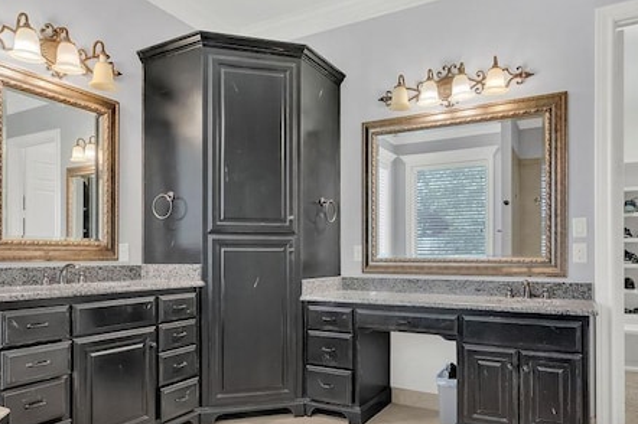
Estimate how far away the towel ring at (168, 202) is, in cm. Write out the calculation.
Endpoints: (163, 192), (163, 220)
True size ≈ 19.2 cm
Apparent size = 220 - 192 = 28 px
Focal length ≈ 490 px
Distance = focal length · true size / apparent size = 490 · 19.2 / 28 = 336.0 cm
